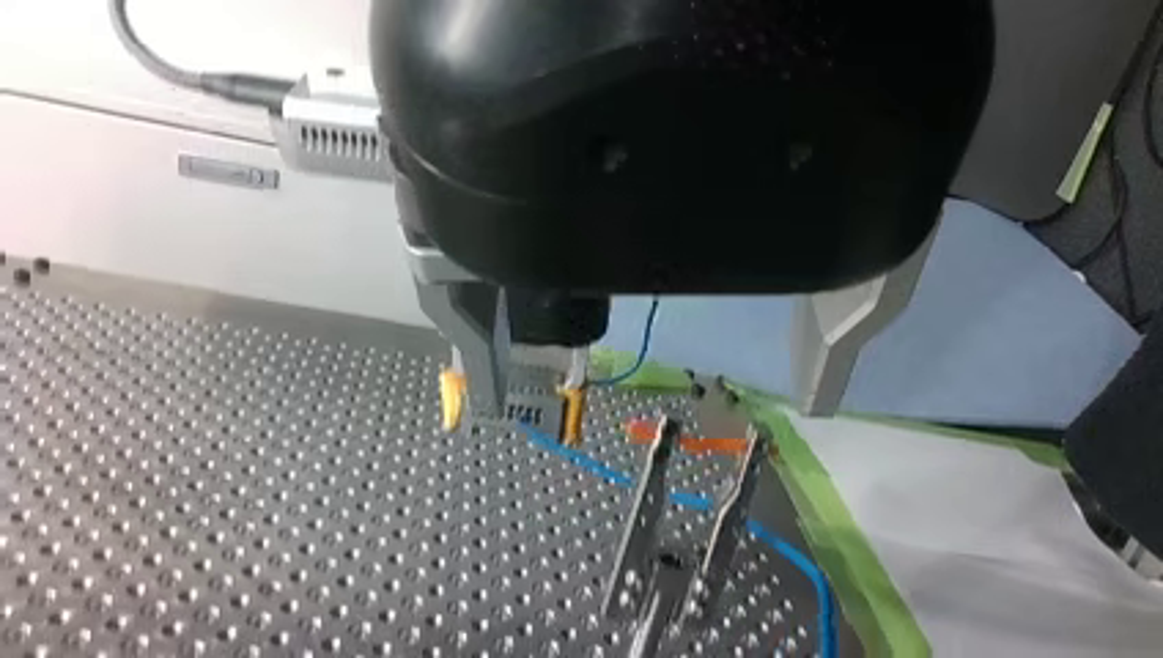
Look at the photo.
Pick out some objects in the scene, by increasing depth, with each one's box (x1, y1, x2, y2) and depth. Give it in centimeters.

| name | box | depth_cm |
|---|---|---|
| metal clamp | [603, 417, 683, 620] | 22.5 |
| metal clamp | [683, 425, 771, 628] | 22.6 |
| green tape | [735, 387, 933, 658] | 44.0 |
| green tape | [590, 348, 691, 392] | 67.5 |
| green tape | [732, 384, 1070, 472] | 76.6 |
| green tape | [1056, 104, 1114, 203] | 107.3 |

